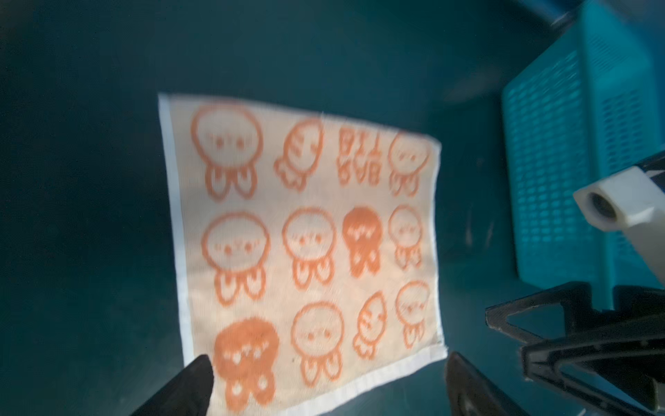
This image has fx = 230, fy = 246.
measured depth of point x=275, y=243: 191 millimetres.
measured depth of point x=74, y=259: 141 millimetres.
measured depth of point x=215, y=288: 172 millimetres.
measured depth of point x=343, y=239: 217 millimetres.
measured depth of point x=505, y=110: 335 millimetres.
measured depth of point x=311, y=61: 216 millimetres.
